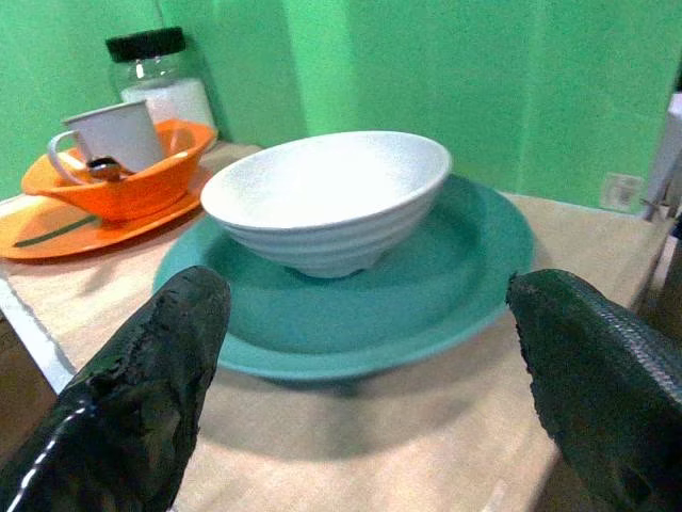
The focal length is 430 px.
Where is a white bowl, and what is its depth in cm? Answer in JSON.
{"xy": [325, 196], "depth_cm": 32.5}
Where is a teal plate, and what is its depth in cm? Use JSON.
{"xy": [425, 288], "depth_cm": 23.8}
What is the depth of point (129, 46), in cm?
50.4
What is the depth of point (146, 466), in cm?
6.3
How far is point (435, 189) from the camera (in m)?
0.23
